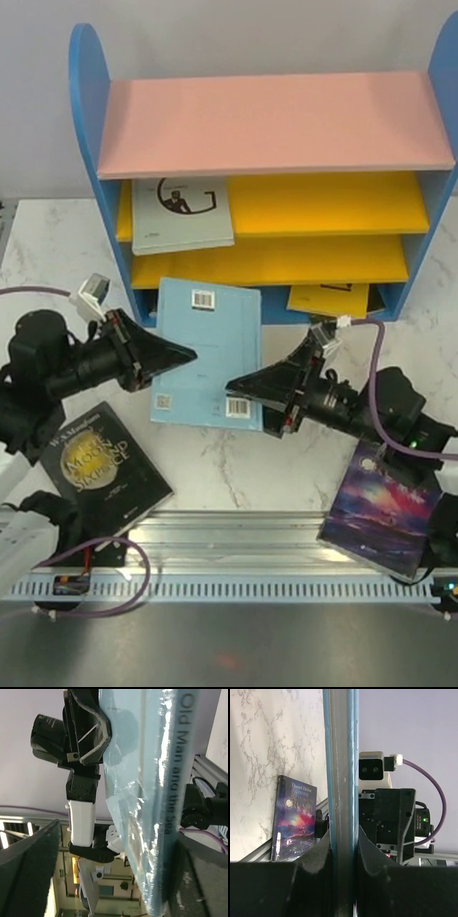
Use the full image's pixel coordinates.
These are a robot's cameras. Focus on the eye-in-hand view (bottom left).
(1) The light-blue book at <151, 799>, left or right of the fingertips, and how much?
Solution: 2.2cm right
